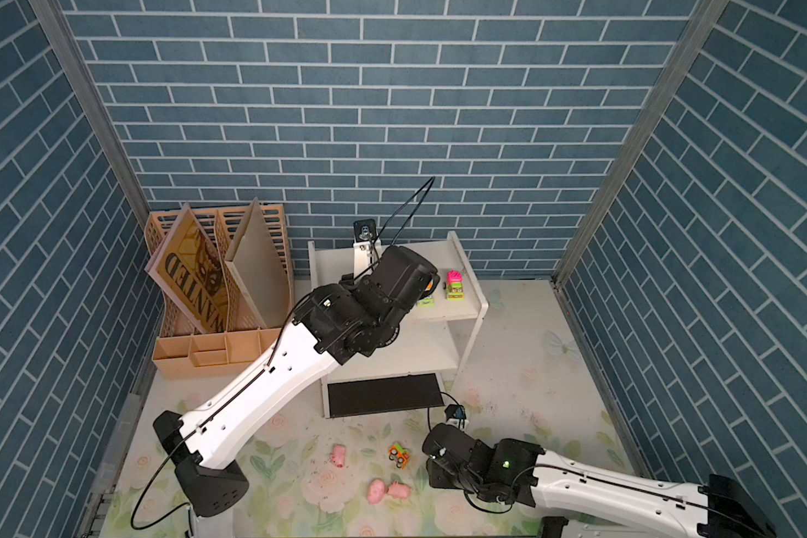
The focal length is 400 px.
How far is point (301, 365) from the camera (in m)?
0.435
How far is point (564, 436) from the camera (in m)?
0.915
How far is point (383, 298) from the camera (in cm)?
47.5
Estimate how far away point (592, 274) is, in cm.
112.8
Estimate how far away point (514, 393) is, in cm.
99.3
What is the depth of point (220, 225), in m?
1.029
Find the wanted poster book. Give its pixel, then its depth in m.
(188, 262), 0.945 m
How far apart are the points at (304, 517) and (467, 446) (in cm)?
39.3
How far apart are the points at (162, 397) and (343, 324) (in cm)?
73.5
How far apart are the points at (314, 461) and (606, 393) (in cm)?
76.8
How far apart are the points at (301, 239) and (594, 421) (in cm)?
87.7
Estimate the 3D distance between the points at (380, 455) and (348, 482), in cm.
9.1
